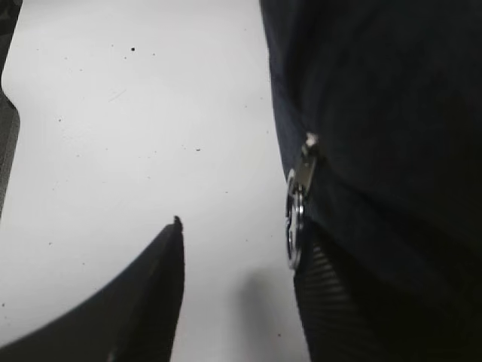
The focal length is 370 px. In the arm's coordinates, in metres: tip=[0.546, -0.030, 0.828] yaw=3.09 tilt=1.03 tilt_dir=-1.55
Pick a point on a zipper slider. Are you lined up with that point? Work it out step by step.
Zipper slider: pixel (295, 219)
Where the gripper would land if lowered vertically: (251, 292)
Offset right in the image ≈ 0.018 m
Offset up in the image ≈ 0.002 m
Image right, in the arm's axes = (cos(yaw), sin(yaw)) = (cos(3.09), sin(3.09)) = (-0.999, 0.052)
Image up, in the arm's axes = (-sin(yaw), cos(yaw)) = (-0.052, -0.999)
Move = offset right × image right + offset up × image up = 0.018 × (-0.999, 0.052) + 0.002 × (-0.052, -0.999) = (-0.018, -0.001) m
Goal = tip + move = (0.546, -0.030) + (-0.018, -0.001) = (0.528, -0.031) m
Length of the move = √((-0.018)² + (-0.001)²) = 0.018 m
Lined up (within 0.02 m)? 0.018 < 0.02, so yes
